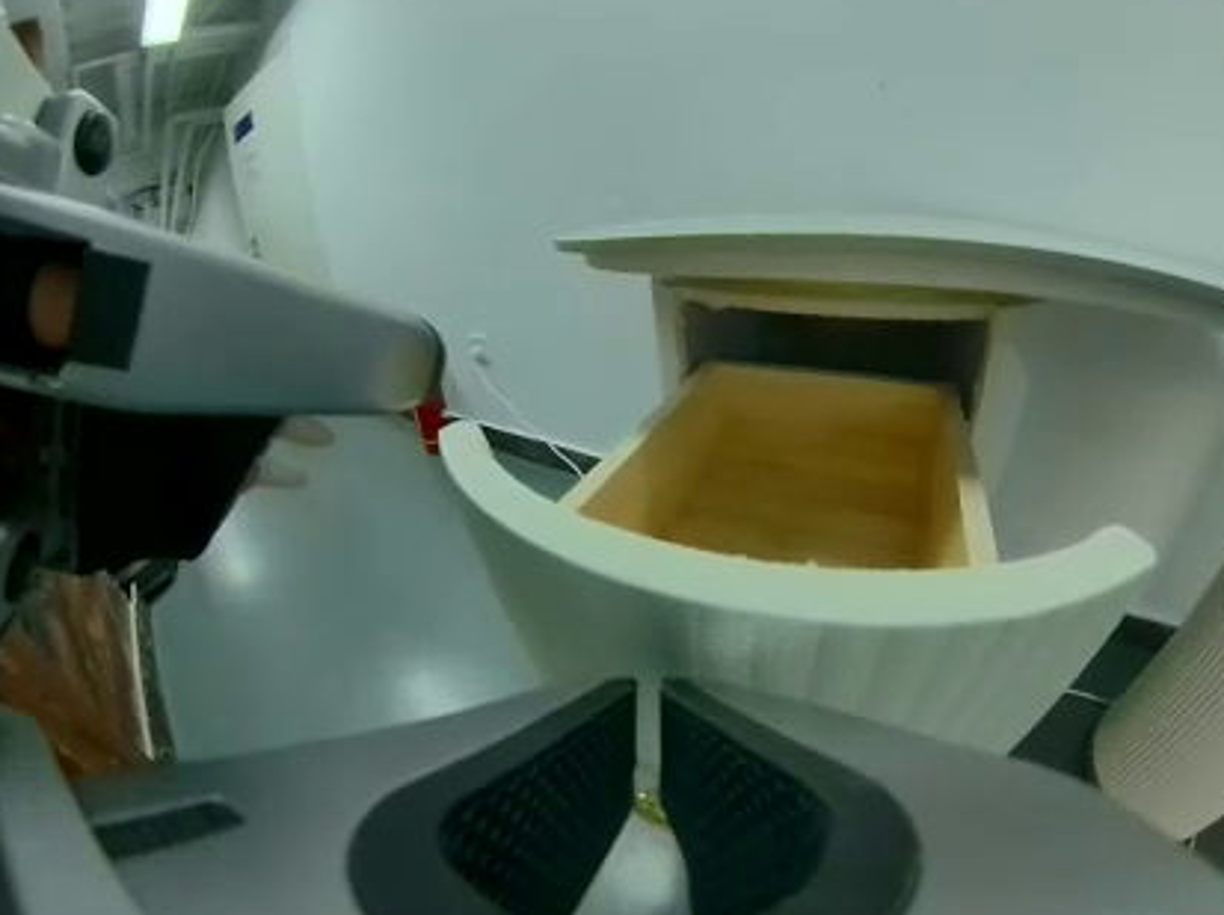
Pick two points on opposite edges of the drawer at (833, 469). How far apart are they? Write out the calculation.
Real size ~ 22.5 cm
Endpoints: (613, 450), (979, 483)
Apparent size = sqrt((979 - 613)**2 + (483 - 450)**2) = 367 px
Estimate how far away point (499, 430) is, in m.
1.628
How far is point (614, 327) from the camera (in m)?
1.103
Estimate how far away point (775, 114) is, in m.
0.645
